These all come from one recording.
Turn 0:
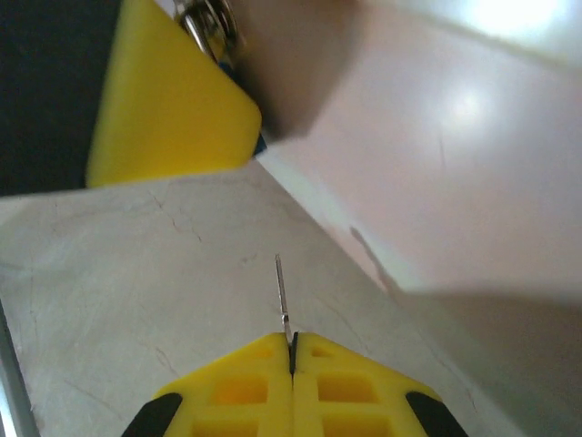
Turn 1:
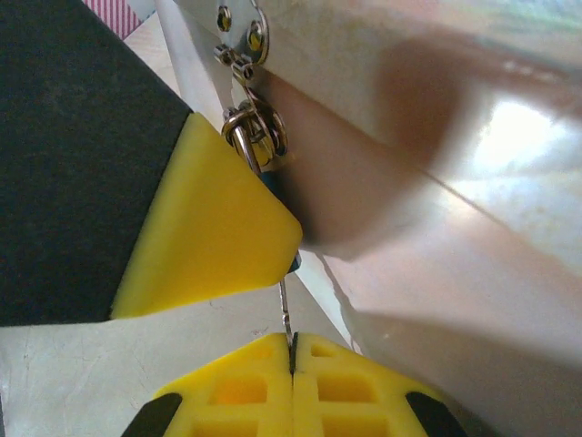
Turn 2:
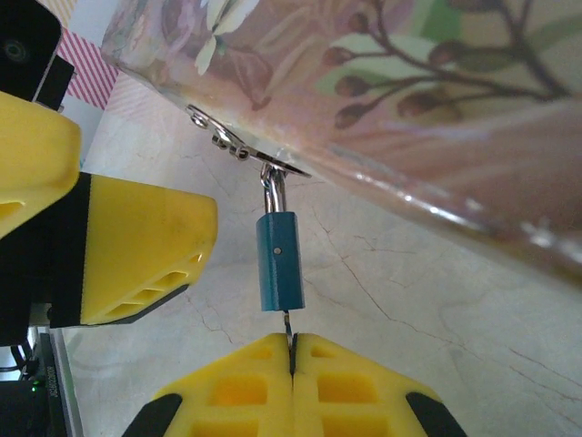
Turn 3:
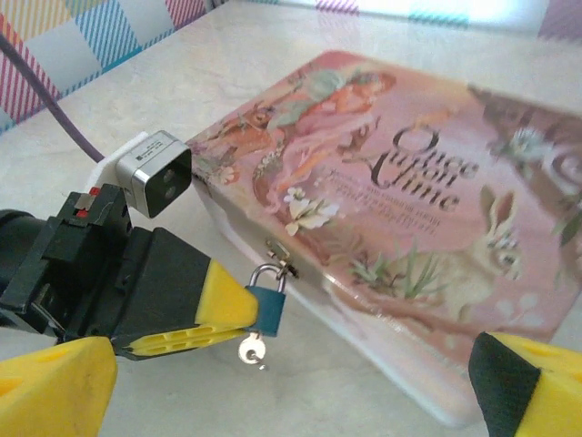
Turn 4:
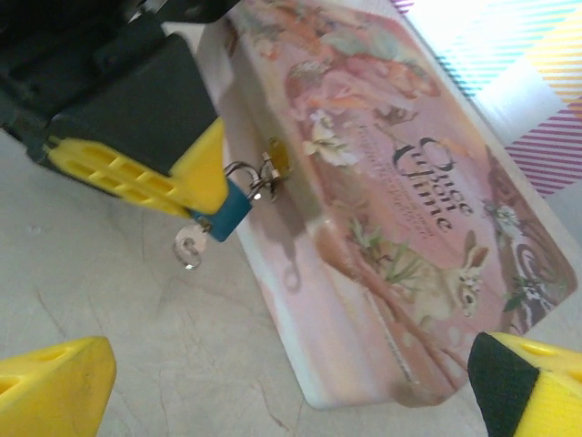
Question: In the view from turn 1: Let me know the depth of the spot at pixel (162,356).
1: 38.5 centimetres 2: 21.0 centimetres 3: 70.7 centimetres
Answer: 2: 21.0 centimetres

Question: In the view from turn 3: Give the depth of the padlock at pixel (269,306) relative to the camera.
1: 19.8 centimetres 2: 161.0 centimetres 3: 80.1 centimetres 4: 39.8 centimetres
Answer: 1: 19.8 centimetres

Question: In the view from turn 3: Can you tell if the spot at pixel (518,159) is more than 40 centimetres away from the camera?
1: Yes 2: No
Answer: 2: No

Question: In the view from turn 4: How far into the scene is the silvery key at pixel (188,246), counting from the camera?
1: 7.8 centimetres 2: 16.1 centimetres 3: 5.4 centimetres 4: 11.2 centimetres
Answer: 2: 16.1 centimetres

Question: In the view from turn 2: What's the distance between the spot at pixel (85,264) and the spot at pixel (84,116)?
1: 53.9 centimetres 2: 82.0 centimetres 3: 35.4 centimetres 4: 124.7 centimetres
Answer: 1: 53.9 centimetres

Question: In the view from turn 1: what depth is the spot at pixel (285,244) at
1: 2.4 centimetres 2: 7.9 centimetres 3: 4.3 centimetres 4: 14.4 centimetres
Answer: 2: 7.9 centimetres

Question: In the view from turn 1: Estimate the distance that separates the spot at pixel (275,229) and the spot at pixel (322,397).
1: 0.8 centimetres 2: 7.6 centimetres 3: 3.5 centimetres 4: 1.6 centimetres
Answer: 3: 3.5 centimetres

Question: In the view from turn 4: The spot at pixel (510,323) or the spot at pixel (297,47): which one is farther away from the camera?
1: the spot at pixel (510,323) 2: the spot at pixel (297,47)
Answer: 2: the spot at pixel (297,47)

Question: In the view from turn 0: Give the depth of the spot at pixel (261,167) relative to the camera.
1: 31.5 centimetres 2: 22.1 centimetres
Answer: 2: 22.1 centimetres

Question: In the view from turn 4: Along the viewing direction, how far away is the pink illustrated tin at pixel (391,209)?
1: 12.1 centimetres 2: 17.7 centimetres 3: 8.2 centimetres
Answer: 2: 17.7 centimetres

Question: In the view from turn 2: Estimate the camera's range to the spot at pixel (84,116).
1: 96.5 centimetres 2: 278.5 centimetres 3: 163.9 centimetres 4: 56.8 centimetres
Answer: 4: 56.8 centimetres

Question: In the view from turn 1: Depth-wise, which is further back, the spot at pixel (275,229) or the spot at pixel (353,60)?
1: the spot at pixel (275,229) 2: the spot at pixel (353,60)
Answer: 1: the spot at pixel (275,229)

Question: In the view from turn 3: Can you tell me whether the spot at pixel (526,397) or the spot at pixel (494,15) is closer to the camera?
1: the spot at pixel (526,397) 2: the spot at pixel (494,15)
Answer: 1: the spot at pixel (526,397)

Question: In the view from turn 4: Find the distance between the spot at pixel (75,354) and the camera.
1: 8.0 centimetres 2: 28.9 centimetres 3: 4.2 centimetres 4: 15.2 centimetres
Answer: 1: 8.0 centimetres

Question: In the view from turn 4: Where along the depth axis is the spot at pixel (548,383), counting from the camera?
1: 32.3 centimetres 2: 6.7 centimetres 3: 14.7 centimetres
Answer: 2: 6.7 centimetres

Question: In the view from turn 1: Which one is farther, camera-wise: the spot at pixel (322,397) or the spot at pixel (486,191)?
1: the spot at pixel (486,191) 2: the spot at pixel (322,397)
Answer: 2: the spot at pixel (322,397)

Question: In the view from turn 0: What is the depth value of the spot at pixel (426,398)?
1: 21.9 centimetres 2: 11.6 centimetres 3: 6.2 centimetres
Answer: 3: 6.2 centimetres

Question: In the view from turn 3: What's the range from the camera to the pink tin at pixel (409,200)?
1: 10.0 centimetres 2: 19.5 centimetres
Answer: 2: 19.5 centimetres

